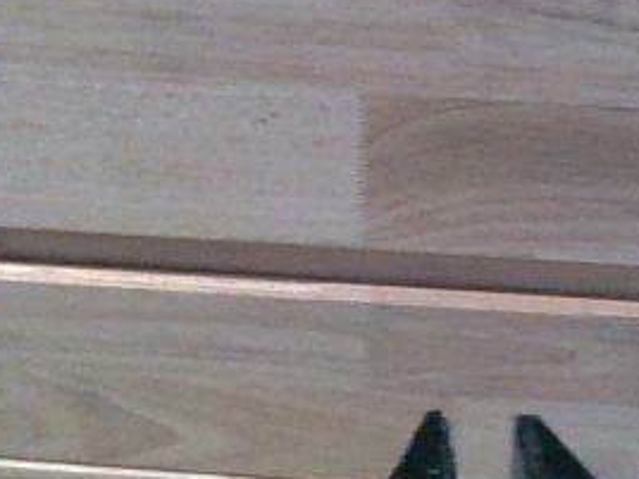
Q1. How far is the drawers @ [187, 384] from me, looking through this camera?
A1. 0.509 metres.

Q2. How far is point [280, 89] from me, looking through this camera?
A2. 0.408 metres.

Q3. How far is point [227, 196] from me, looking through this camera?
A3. 0.441 metres.

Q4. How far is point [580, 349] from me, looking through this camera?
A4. 0.465 metres.

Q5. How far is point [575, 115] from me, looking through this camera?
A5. 0.399 metres.

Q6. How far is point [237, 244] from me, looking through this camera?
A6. 0.470 metres.

